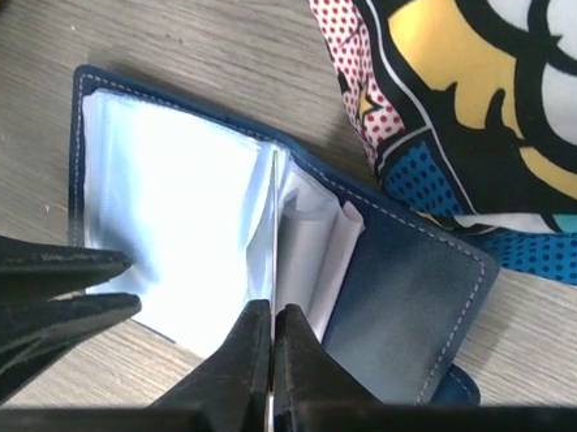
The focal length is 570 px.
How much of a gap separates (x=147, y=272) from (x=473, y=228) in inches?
4.93

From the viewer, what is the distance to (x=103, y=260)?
212 mm

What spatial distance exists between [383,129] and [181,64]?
0.08 metres

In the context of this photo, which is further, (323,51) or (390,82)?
(323,51)

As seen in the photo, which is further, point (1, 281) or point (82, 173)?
point (82, 173)

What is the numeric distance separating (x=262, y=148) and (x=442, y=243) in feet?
0.21

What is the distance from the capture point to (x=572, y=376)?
0.591 ft

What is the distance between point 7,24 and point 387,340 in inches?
7.29

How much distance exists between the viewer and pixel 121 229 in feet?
0.73

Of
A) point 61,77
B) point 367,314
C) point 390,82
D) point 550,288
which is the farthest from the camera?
point 61,77

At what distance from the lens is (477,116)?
0.451 ft

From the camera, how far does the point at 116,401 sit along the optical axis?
0.881 ft

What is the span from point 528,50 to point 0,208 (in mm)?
225

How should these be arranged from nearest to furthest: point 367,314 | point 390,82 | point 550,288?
point 390,82, point 550,288, point 367,314

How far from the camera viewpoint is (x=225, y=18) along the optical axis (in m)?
0.18

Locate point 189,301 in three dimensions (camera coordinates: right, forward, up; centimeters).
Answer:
(-3.9, 22.2, -3.4)

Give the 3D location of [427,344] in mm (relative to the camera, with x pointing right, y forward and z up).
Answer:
(47, 188, -43)

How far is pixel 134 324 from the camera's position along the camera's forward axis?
0.807 feet

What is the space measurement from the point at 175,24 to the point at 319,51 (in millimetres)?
52

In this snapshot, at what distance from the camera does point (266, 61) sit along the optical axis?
0.18m

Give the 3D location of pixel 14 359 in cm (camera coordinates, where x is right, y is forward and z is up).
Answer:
(-9.4, 18.9, -4.9)

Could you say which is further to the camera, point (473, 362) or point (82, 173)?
point (82, 173)

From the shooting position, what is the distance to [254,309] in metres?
0.13
